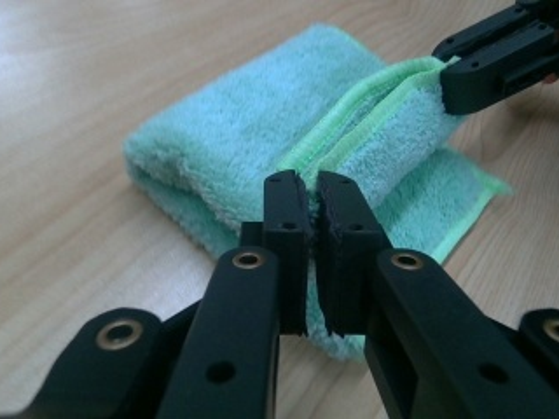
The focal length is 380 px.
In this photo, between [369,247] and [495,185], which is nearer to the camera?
[369,247]

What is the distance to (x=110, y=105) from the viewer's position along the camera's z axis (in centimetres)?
18.9

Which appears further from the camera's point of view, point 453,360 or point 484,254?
point 484,254

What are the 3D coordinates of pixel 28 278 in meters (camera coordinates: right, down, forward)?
(-0.092, 0.025, 0.138)

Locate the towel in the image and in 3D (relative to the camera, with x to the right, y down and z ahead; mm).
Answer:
(261, 142), at (-7, -27, 151)

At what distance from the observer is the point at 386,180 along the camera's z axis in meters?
0.141

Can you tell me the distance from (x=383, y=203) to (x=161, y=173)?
95mm

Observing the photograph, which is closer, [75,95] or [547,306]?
[547,306]

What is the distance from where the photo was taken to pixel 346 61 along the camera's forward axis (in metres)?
0.190

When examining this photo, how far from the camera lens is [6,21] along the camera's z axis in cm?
21.5

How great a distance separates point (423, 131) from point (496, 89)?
33mm

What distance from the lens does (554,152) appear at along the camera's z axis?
8.38 inches

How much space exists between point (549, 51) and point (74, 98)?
211 millimetres

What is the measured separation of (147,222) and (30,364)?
6.2 cm

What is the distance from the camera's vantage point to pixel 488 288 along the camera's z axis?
0.160 m

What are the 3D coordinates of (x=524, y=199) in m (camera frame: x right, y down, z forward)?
(0.125, -0.005, 0.190)

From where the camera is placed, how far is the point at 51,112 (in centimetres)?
18.2

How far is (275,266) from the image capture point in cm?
7.2
